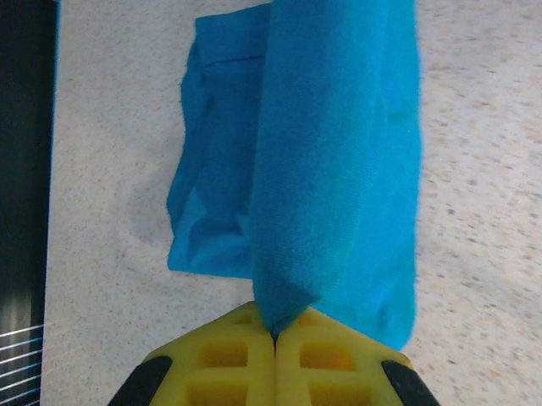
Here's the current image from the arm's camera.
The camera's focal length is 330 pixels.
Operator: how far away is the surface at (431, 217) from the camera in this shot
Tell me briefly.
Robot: The depth of the surface at (431, 217) is 23.5 centimeters.
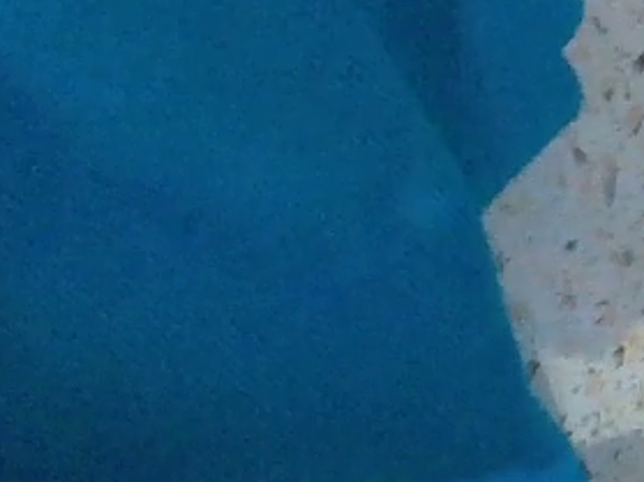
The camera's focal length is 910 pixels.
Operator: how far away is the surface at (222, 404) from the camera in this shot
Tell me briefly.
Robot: The depth of the surface at (222, 404) is 8.6 centimeters.
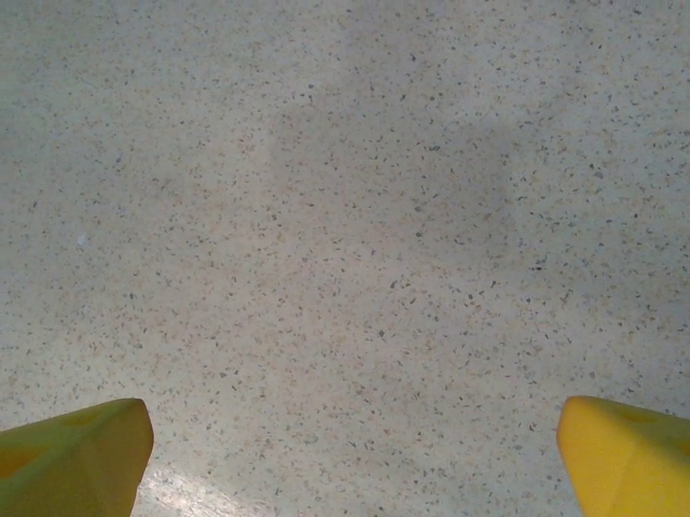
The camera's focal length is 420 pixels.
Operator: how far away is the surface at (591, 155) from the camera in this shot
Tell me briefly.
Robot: The depth of the surface at (591, 155) is 25.8 centimeters.
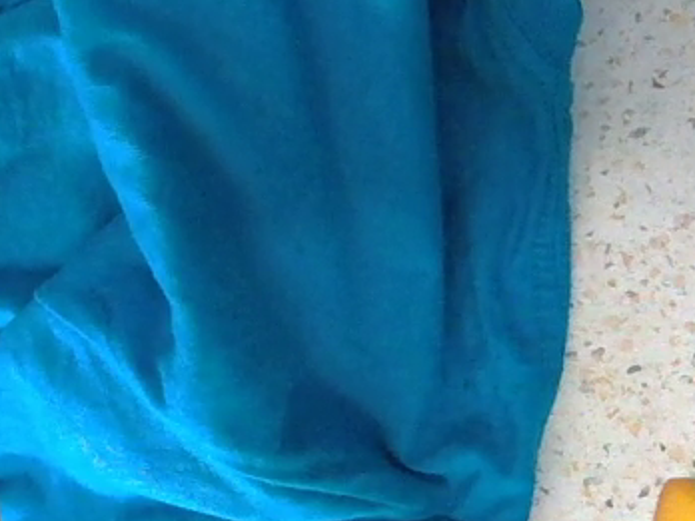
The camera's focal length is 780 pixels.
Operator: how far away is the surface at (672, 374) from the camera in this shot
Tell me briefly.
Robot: The depth of the surface at (672, 374) is 19.6 centimeters.
